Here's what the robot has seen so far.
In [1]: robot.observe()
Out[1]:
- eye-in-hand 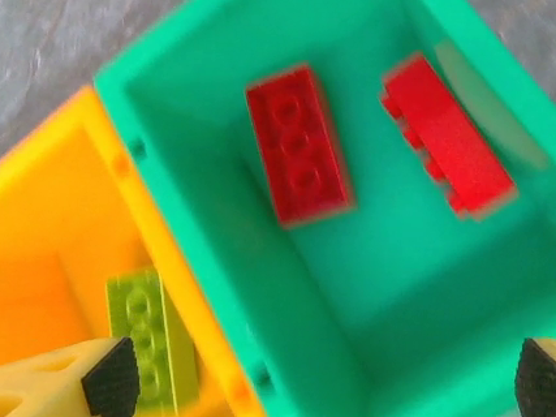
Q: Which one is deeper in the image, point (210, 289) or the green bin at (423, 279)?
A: green bin at (423, 279)
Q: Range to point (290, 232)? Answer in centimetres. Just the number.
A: 24.0
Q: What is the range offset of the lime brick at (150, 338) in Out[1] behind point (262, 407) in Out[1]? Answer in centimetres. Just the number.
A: 8.2
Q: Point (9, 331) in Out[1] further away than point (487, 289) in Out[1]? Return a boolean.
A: true
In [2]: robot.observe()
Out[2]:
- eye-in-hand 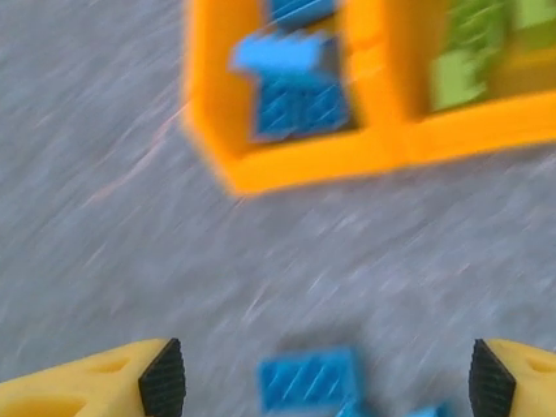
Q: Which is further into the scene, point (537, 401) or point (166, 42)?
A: point (166, 42)
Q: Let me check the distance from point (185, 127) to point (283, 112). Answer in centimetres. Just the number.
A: 11.4
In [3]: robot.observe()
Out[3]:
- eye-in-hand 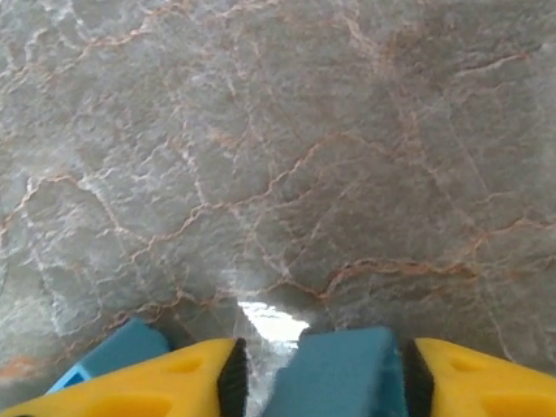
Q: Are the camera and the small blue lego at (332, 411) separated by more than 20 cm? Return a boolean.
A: false
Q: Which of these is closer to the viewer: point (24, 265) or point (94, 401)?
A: point (94, 401)
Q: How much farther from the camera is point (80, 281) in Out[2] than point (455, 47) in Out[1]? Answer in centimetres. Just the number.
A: 32.0
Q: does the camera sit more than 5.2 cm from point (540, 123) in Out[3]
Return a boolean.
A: true
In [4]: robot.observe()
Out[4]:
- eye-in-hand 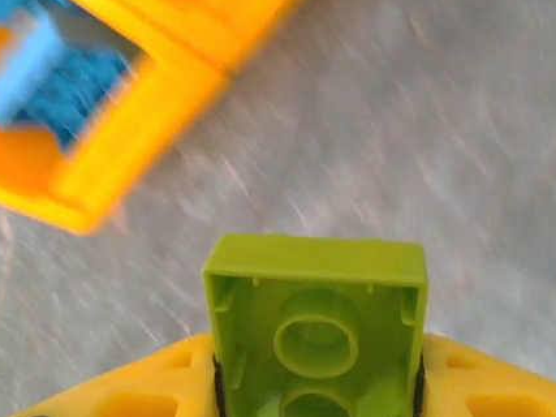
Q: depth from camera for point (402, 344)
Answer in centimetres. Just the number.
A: 8.2
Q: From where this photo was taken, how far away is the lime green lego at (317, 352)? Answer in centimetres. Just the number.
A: 8.5
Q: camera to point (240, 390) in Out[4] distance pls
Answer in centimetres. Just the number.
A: 7.3
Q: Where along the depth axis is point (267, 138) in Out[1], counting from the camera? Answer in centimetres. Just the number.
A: 22.2
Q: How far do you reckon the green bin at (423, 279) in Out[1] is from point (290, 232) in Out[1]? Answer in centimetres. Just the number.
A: 6.4
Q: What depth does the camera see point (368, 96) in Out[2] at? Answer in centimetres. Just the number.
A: 26.4
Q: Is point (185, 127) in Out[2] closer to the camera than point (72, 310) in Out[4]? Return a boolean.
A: false
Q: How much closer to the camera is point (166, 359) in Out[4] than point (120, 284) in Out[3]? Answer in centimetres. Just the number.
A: 3.9
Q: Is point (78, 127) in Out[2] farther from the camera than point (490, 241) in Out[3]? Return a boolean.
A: true
